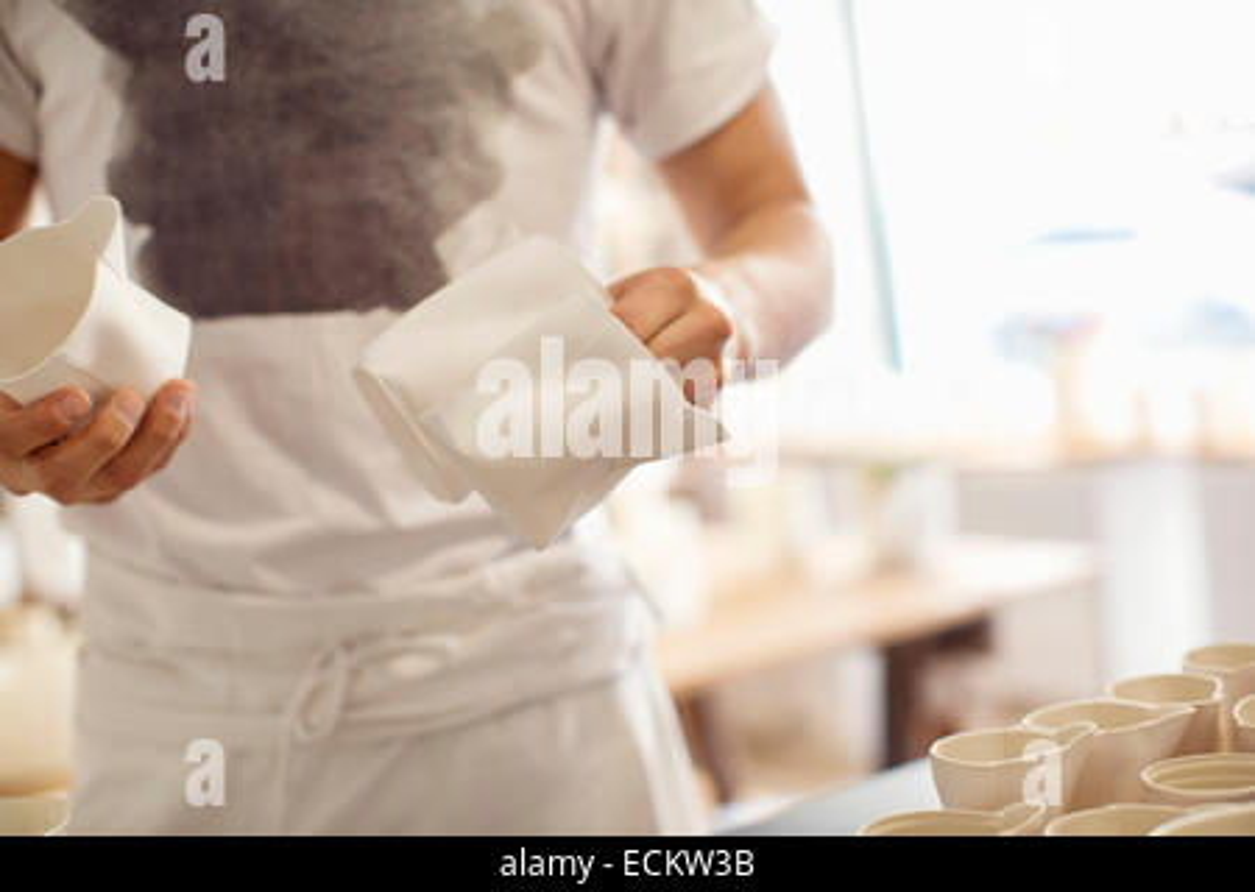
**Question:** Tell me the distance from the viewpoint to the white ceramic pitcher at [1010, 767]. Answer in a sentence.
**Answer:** The camera is separated from the white ceramic pitcher at [1010, 767] by 1.37 meters.

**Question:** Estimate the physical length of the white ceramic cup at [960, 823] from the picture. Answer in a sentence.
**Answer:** The true length of the white ceramic cup at [960, 823], not its pixel size, is 0.10 meters.

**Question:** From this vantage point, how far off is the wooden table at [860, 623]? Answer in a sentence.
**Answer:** The camera is separated from the wooden table at [860, 623] by 3.77 meters.

